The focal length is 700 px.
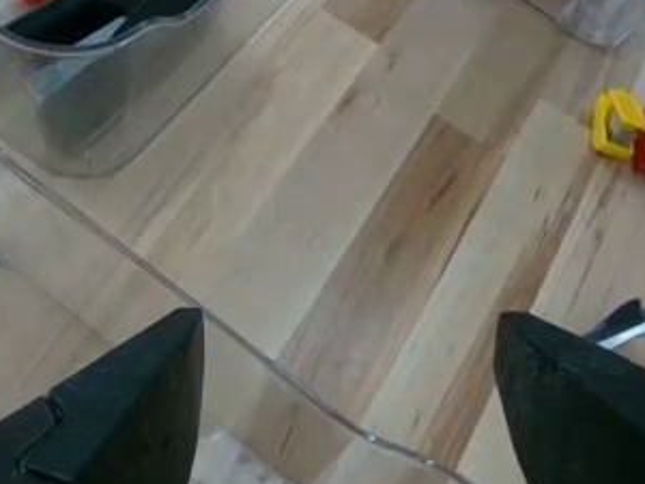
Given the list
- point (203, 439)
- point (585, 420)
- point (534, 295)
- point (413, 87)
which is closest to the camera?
point (585, 420)

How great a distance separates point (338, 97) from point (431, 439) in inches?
6.85

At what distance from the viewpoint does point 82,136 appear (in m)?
0.31

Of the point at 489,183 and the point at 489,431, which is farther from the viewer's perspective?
the point at 489,183

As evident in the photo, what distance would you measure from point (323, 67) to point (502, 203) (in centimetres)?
11.6

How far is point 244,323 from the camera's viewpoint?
11.91 inches

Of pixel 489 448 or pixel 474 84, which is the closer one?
pixel 489 448

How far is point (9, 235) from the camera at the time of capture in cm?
29.2

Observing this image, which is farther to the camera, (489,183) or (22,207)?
(489,183)

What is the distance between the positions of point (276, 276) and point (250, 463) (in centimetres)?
8.2

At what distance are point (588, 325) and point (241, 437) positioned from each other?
0.18 meters

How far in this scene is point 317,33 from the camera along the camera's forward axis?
37.3 centimetres

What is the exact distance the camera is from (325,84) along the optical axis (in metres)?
0.36

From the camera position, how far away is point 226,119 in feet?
1.11

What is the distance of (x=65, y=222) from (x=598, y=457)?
265mm

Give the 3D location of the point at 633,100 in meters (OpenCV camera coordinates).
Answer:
(0.169, -0.078, 0.386)

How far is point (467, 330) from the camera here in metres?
0.33

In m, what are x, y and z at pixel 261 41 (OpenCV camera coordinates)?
(-0.033, -0.105, 0.363)

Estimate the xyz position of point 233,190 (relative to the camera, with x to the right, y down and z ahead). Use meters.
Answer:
(-0.042, -0.024, 0.326)

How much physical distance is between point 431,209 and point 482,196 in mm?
30

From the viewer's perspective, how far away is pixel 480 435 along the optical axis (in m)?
0.31

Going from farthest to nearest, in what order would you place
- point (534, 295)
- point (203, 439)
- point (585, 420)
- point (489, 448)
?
point (534, 295) > point (489, 448) > point (203, 439) > point (585, 420)

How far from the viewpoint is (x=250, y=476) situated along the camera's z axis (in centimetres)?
27.9
